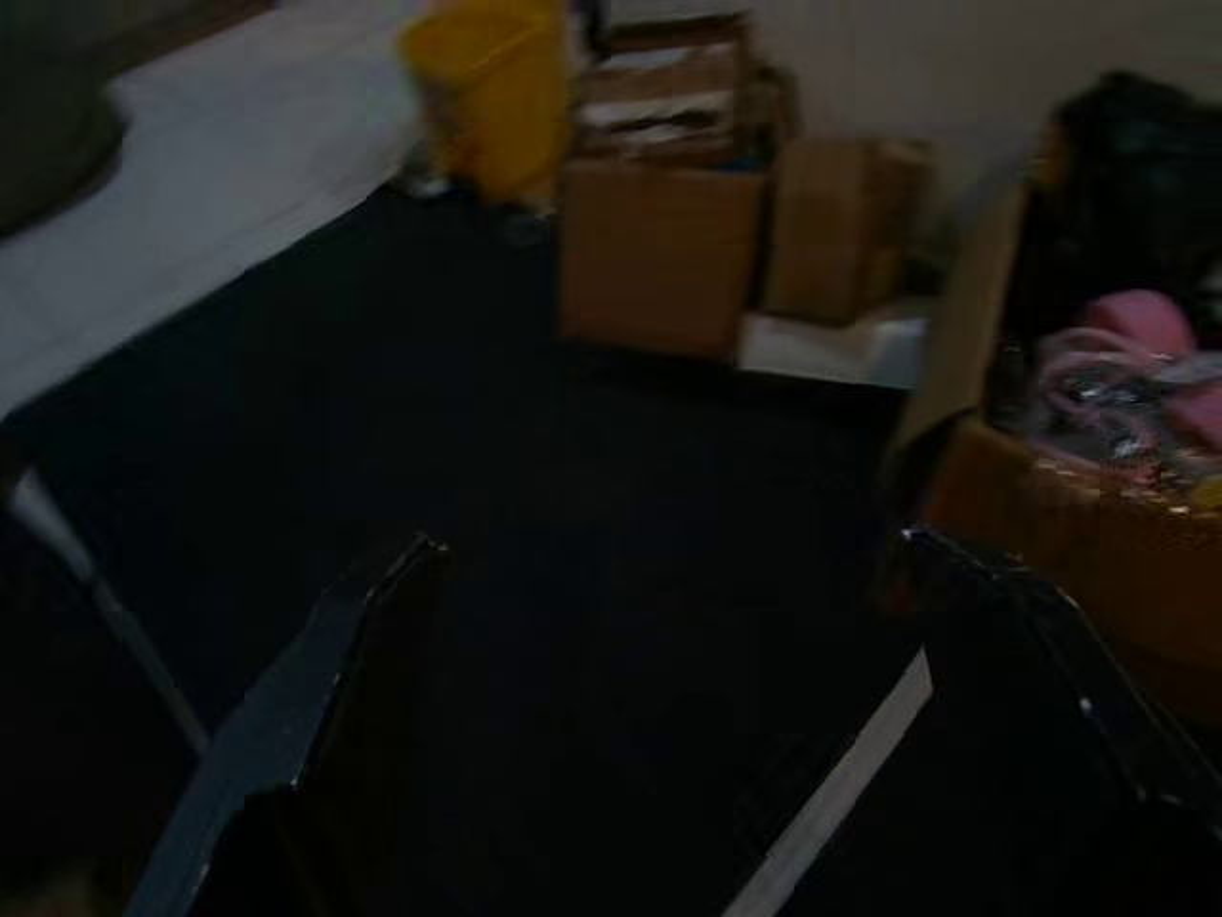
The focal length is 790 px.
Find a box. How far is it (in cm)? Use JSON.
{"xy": [850, 195], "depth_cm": 93.5}
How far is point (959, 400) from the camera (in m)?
0.670
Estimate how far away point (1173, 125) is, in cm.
74.7
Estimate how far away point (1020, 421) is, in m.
0.660
